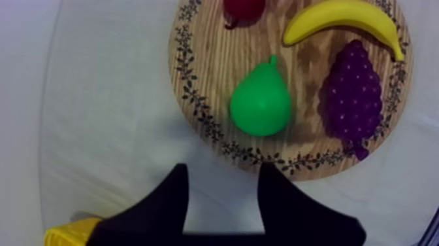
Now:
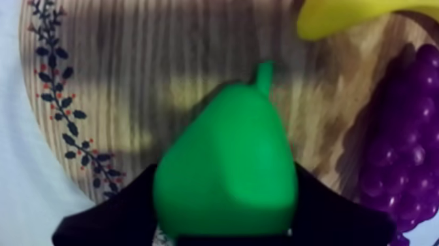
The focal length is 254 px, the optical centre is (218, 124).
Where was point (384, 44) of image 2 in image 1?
[333, 45]
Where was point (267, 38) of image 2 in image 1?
[273, 47]
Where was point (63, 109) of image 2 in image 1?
[186, 74]
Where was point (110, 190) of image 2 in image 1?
[201, 117]
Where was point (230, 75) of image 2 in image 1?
[259, 63]
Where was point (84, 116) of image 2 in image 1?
[196, 78]
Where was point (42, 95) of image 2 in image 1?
[177, 68]
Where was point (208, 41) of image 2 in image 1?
[249, 49]
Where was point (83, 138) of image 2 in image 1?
[194, 88]
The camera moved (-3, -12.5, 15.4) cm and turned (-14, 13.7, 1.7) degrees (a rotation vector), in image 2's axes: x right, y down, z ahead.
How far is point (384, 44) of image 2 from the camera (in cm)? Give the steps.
Same point in image 1: (333, 45)
Lens distortion: too large to triangulate
Depth ~ 12.7 cm
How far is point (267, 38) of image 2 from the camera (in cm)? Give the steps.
Same point in image 1: (273, 47)
Lens distortion: too large to triangulate
Depth ~ 12.3 cm
